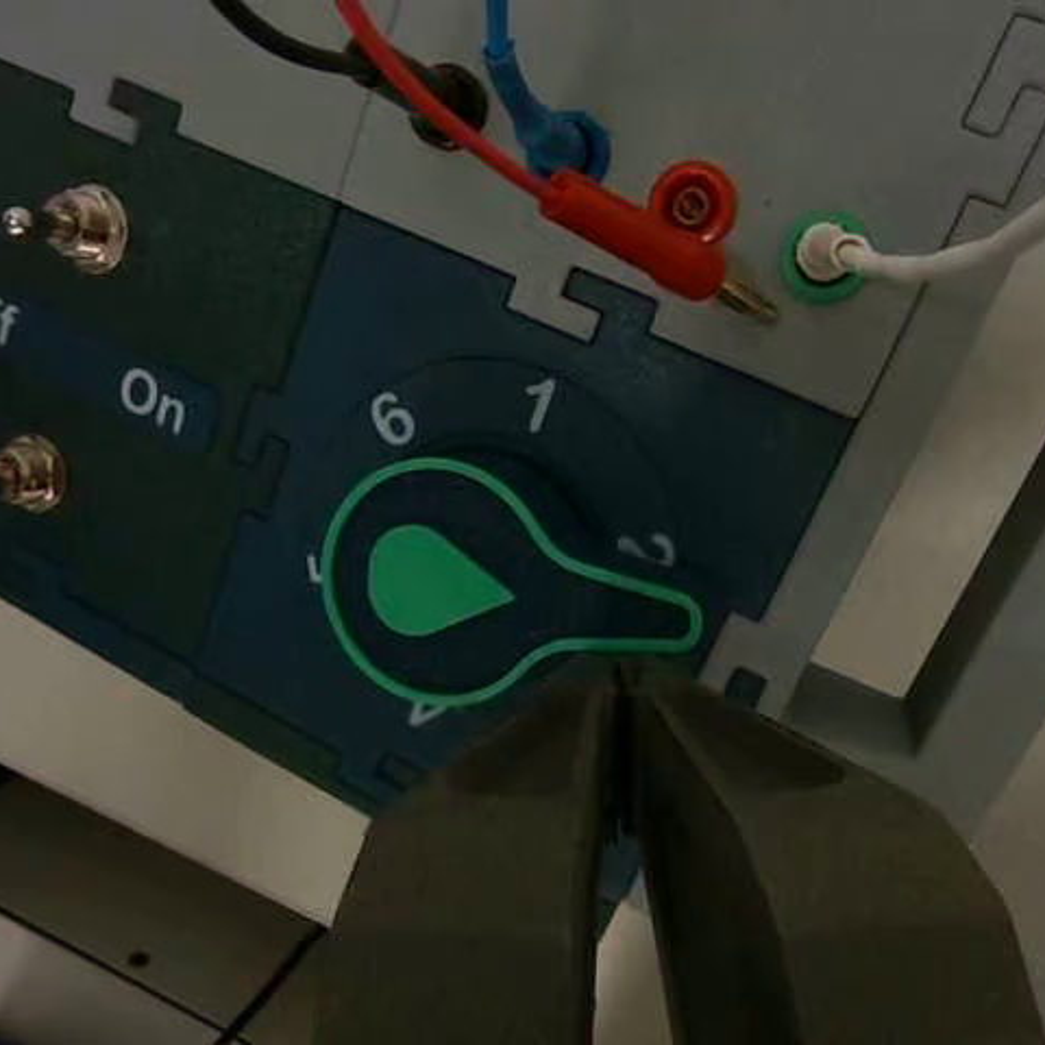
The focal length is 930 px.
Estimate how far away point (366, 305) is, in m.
0.168
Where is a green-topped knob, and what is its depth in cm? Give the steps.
Pixel: (440, 584)
Edges: (478, 466), (528, 674)
Size in pixels = √((528 − 478)² + (674 − 466)²) = 214 px
Actual size ≈ 3.4 cm
Depth = focal length × actual size / size in pixels = 930 × 3.4 / 214 = 14.8 cm
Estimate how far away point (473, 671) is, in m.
0.152
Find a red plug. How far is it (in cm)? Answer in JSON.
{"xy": [636, 236], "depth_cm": 12.5}
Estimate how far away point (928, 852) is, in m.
0.075
